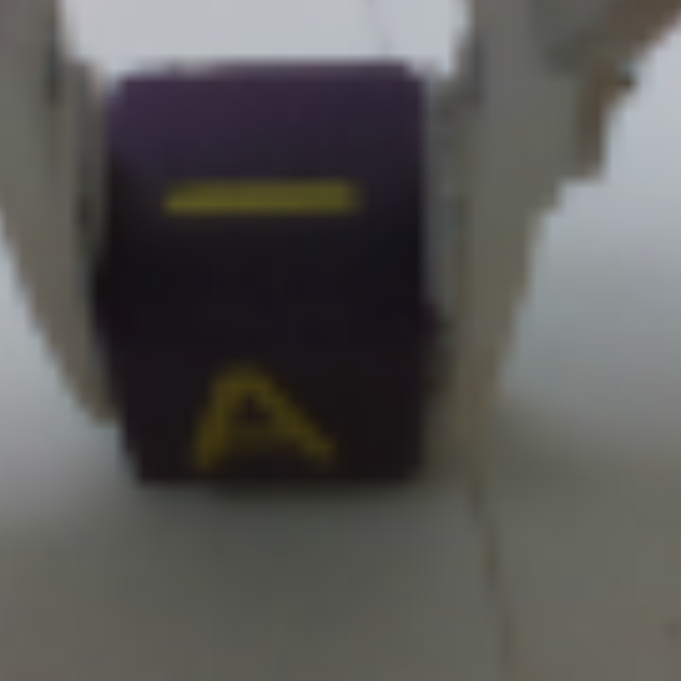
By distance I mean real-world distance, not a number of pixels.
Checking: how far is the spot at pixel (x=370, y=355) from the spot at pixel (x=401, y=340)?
0.004 m
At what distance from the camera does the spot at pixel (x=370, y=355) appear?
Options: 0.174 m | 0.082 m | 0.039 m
0.174 m
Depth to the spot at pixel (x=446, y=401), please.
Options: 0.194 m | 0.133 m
0.194 m
